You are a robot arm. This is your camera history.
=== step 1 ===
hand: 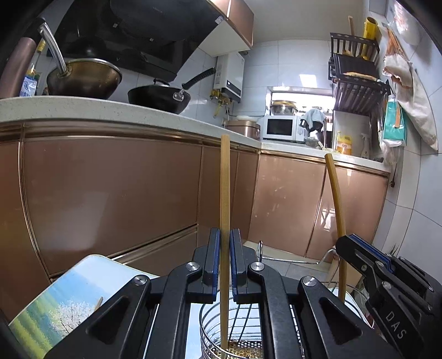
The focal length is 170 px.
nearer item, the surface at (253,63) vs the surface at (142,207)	surface at (142,207)
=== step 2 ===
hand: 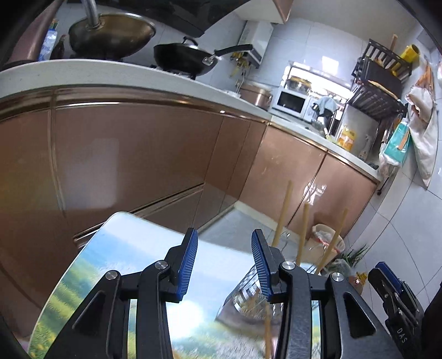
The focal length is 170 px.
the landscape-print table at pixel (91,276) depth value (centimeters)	21
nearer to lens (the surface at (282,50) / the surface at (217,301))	surface at (217,301)
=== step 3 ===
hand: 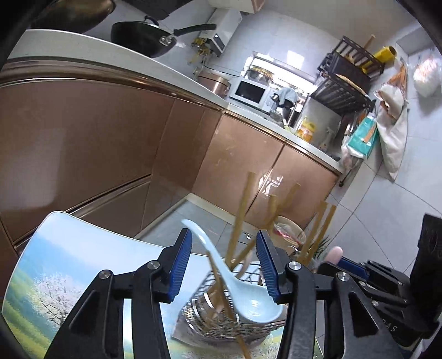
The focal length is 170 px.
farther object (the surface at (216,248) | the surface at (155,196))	surface at (216,248)
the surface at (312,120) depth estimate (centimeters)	134
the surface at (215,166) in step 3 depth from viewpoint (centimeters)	117
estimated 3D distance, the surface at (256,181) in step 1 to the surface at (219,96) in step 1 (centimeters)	88
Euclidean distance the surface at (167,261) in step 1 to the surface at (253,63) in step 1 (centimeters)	199
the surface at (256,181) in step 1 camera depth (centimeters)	113
